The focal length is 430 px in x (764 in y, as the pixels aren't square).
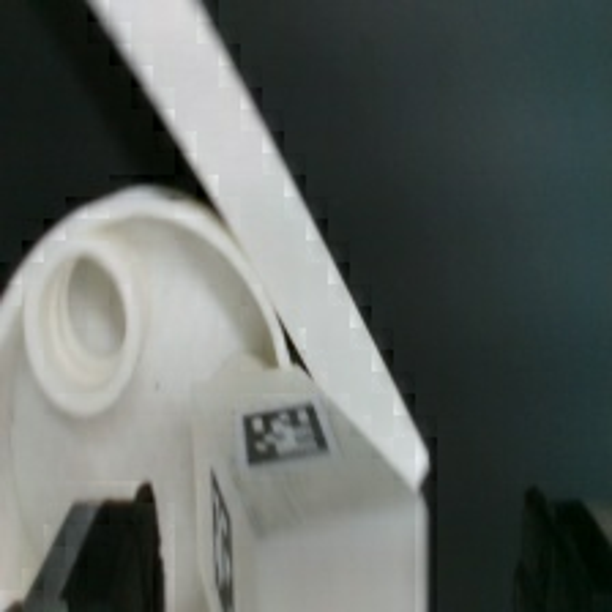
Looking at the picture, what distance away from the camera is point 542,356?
19.5 centimetres

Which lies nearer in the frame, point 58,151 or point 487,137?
point 58,151

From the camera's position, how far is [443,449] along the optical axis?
190mm

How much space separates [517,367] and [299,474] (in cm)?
13.5

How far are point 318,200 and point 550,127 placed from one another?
0.10 m

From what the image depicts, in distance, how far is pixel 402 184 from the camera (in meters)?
0.17

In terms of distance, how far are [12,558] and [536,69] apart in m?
0.22

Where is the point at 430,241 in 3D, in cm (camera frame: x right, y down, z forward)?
(4.9, -1.4, 17.8)

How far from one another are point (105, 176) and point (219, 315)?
0.156ft

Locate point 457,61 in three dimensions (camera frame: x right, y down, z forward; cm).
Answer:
(5.9, -5.4, 17.2)

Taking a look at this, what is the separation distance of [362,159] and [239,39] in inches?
2.06

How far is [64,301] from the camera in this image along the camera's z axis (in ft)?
0.46

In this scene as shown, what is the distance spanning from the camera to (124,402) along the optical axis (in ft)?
0.50

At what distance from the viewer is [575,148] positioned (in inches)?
7.38

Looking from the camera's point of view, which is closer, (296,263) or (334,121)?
(296,263)

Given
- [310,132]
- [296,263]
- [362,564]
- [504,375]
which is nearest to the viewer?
[362,564]

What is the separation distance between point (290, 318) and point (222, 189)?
0.104 feet

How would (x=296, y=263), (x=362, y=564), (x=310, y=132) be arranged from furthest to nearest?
1. (x=310, y=132)
2. (x=296, y=263)
3. (x=362, y=564)

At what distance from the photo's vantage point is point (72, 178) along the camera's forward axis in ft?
0.49

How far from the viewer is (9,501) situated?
0.475 ft

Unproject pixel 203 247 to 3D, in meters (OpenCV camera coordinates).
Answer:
(-0.037, -0.011, 0.151)

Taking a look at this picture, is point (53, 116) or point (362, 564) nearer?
point (362, 564)

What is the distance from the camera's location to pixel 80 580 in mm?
67
